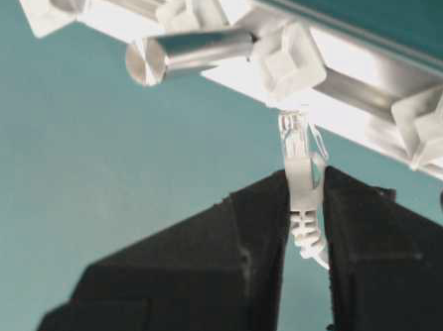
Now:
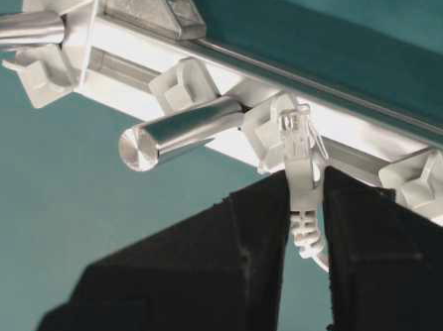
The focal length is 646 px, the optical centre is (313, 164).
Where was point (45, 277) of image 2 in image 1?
[42, 220]
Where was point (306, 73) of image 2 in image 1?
[318, 9]
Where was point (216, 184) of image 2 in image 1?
[220, 125]
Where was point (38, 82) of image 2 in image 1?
[40, 9]
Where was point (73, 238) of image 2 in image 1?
[71, 179]
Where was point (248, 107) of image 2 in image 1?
[258, 37]
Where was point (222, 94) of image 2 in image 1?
[231, 24]
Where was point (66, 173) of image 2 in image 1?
[66, 112]
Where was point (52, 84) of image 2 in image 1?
[54, 11]
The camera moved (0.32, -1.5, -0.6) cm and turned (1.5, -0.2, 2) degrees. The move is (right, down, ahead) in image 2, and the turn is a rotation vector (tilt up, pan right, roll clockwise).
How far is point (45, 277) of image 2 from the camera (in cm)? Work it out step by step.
In image 1: (42, 220)
Lens distortion: small
Without the rotation = (42, 220) rotated by (-1.5, 0.2, -2) degrees = (46, 246)
Disparity in y = 246 - 277 = -31 px
Pixels from centre = 246 - 164 = 82 px
Depth = (focal length * move down - pixels from centre * move ahead) / disparity = (646 * (-1.5) - 82 * (-0.6)) / (-31) = (-969 - (-49.2)) / (-31) = -919.8 / (-31) = 29.7 cm
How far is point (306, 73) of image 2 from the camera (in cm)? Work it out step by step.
In image 1: (318, 9)
Lens distortion: small
Without the rotation = (318, 9) rotated by (-1.5, 0.2, -2) degrees = (315, 27)
Disparity in y = 27 - 73 = -46 px
Pixels from centre = 27 - 164 = -137 px
Depth = (focal length * move down - pixels from centre * move ahead) / disparity = (646 * (-1.5) - (-137) * (-0.6)) / (-46) = (-969 - 82.2) / (-46) = -1051.2 / (-46) = 22.9 cm
